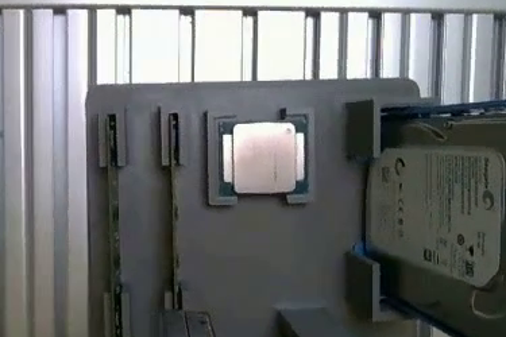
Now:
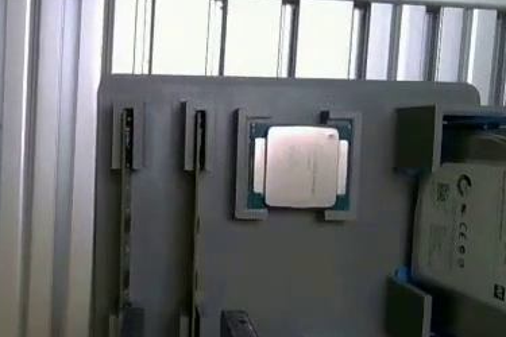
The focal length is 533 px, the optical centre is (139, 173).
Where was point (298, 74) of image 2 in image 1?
[260, 77]
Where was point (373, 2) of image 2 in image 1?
[321, 11]
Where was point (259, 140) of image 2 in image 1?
[226, 137]
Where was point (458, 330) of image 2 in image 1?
[402, 291]
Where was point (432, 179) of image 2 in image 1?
[377, 163]
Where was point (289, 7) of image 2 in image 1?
[249, 18]
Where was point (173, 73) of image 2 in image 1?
[149, 82]
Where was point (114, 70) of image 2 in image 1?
[98, 81]
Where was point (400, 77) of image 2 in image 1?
[349, 74]
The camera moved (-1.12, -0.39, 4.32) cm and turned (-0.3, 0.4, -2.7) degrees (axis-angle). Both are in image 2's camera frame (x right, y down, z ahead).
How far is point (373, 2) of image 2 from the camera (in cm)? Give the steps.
In image 1: (321, 11)
Lens distortion: small
With the camera's turn undone = (321, 11) rotated by (0.3, -0.4, 2.7) degrees = (325, 17)
Shift in x = 325 − 373 = -48 px
Pixels from centre = 325 − 139 = 186 px
Depth = (focal length × move right − pixels from centre × move ahead) / shift = (533 × (-1.12) − 186 × 4.32) / (-48) = (-596.96 − 803.52) / (-48) = -1400.48 / (-48) = 29.2 cm
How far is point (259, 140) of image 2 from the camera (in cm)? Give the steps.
In image 1: (226, 137)
Lens distortion: small
With the camera's turn undone = (226, 137) rotated by (0.3, -0.4, 2.7) degrees = (224, 138)
Shift in x = 224 − 259 = -35 px
Pixels from centre = 224 − 139 = 85 px
Depth = (focal length × move right − pixels from centre × move ahead) / shift = (533 × (-1.12) − 85 × 4.32) / (-35) = (-596.96 − 367.2) / (-35) = -964.16 / (-35) = 27.5 cm
